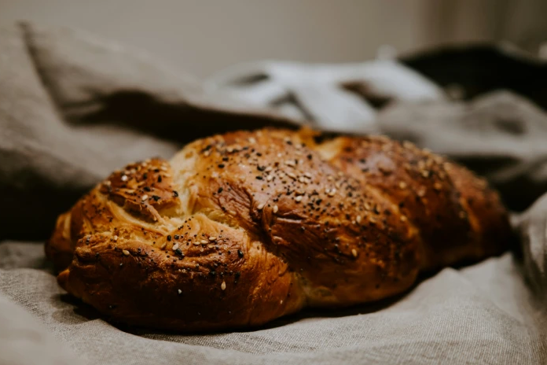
The braided bread loaf is how far from the camera, in centimeters? Roughly 30.9 cm
